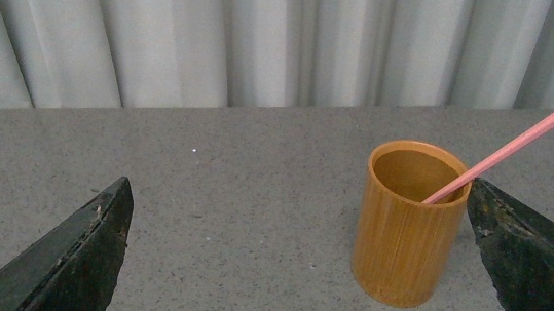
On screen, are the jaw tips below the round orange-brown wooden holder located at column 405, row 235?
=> No.
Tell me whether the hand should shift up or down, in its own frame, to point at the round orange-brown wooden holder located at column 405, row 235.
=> To aim directly at the round orange-brown wooden holder located at column 405, row 235, the end effector must shift, in its own frame, down.
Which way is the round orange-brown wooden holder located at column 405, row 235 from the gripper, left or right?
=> Right for the round orange-brown wooden holder located at column 405, row 235.
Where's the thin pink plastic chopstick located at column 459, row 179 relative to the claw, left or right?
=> Right for the thin pink plastic chopstick located at column 459, row 179.
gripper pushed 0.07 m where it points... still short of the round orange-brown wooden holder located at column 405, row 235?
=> yes
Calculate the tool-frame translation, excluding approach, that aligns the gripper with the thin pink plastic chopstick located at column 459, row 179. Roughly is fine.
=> The alignment correction needed for the thin pink plastic chopstick located at column 459, row 179 in the gripper's frame is 15 cm to the right and 15 cm down.
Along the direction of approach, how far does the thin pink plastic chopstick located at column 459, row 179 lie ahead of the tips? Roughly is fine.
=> 17 cm in the pointing direction.
